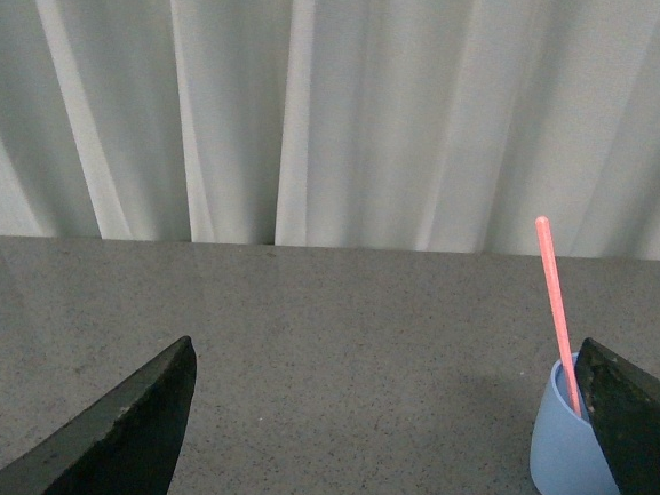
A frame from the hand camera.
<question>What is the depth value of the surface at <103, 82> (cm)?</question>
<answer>The depth is 54.0 centimeters.</answer>
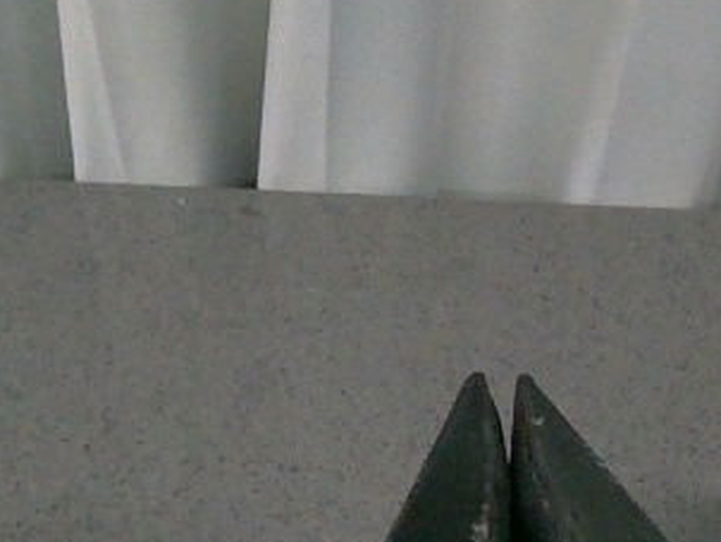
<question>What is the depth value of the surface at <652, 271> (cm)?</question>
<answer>The depth is 56.5 centimeters.</answer>
